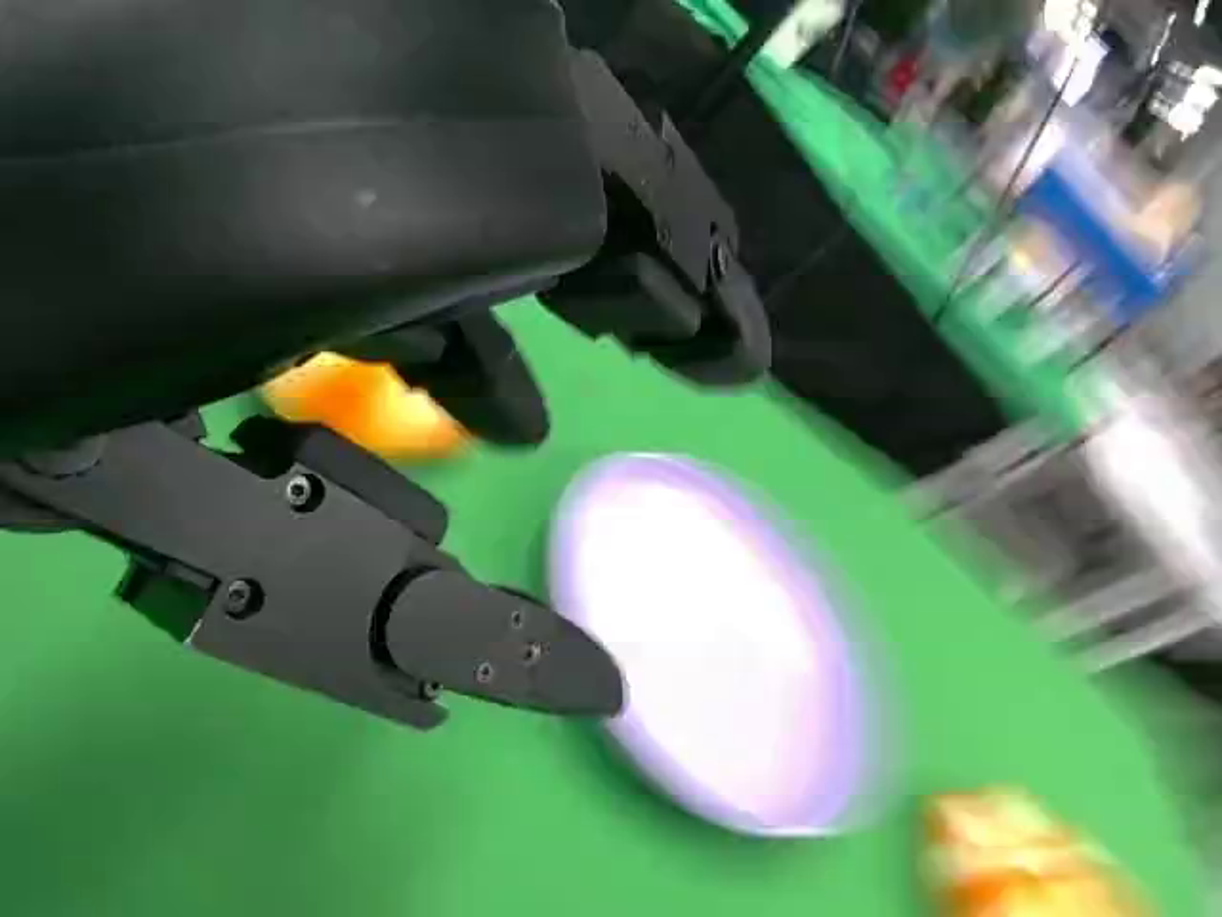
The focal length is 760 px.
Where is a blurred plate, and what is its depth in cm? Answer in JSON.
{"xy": [716, 652], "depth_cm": 36.5}
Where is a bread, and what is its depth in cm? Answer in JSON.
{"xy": [354, 405], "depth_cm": 29.2}
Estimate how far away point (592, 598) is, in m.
0.33
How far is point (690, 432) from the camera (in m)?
0.48
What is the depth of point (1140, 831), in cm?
52.1
